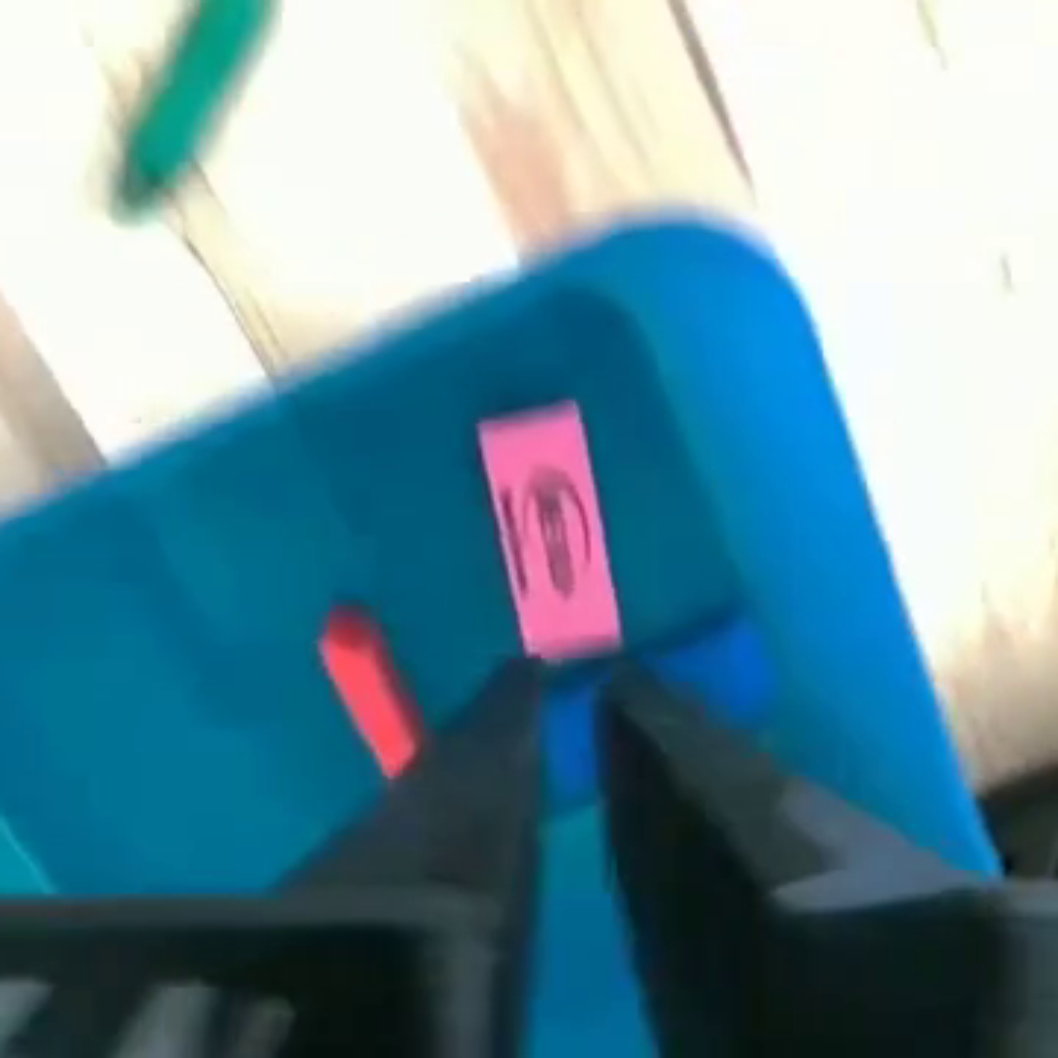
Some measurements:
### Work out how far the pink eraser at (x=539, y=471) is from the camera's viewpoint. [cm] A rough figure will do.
18 cm

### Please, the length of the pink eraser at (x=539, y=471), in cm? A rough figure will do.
5 cm

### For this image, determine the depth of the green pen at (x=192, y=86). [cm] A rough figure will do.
16 cm

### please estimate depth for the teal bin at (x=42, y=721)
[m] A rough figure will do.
0.20 m

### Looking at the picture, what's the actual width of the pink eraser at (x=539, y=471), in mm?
19 mm

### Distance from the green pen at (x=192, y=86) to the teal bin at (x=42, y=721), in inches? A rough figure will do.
5 in

